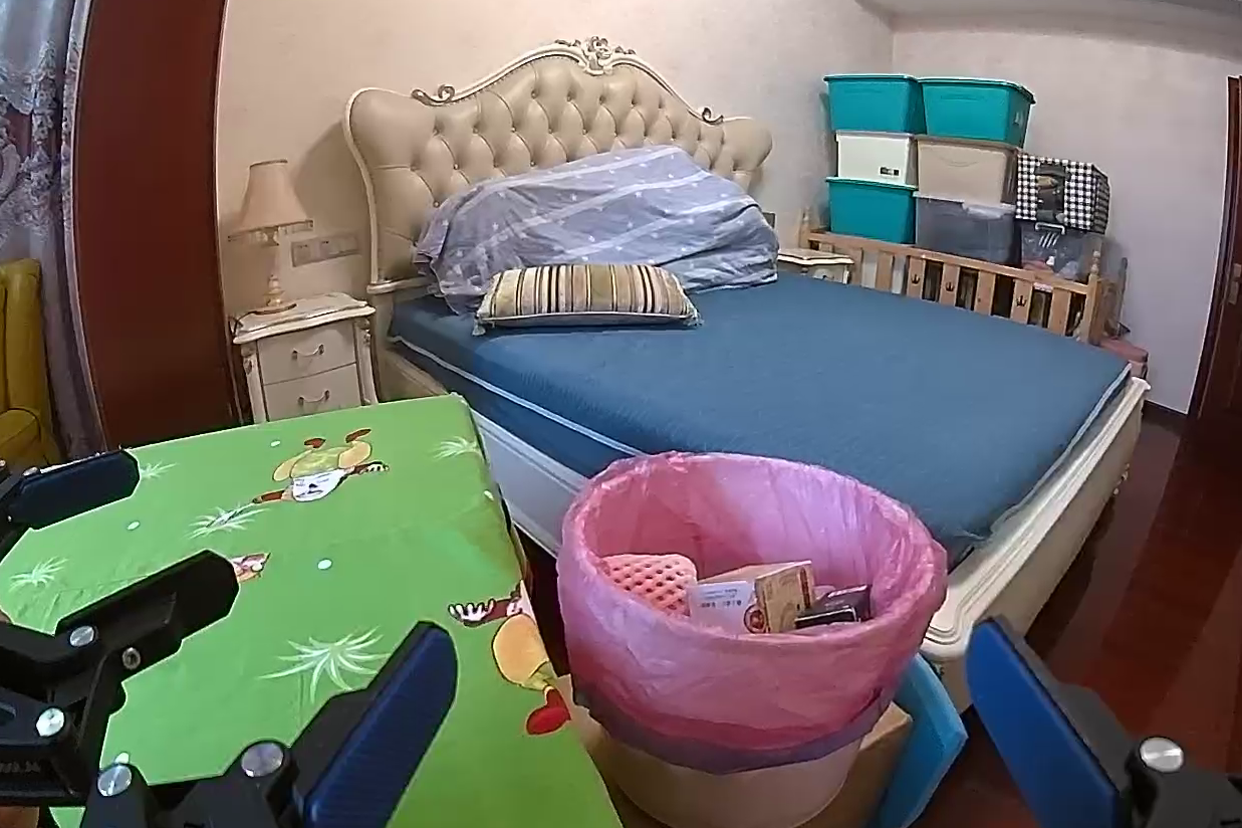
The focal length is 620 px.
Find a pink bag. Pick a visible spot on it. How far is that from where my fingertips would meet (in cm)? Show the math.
Where the fingertips would meet: at (717, 624), depth ≈ 12.9 cm
Pink bag: at (700, 696), depth ≈ 30.1 cm
Forward = object depth - fingertip depth = 30.1 - 12.9 = 17.2 cm
Right of the fingertips ≈ -0.7 cm
Down from the fingertips ≈ 8.8 cm
Straight-line distance = √(forward² + right² + down²) = √(17.2² + (-0.7)² + 8.8²) = 19.3 cm
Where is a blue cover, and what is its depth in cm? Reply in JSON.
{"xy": [951, 411], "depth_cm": 109.2}
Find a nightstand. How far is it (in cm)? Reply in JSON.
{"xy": [309, 356], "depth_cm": 156.9}
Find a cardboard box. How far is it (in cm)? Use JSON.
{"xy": [761, 597], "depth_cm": 37.1}
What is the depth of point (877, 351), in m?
1.480
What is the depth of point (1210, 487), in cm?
223.9
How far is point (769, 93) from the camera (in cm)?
299.9
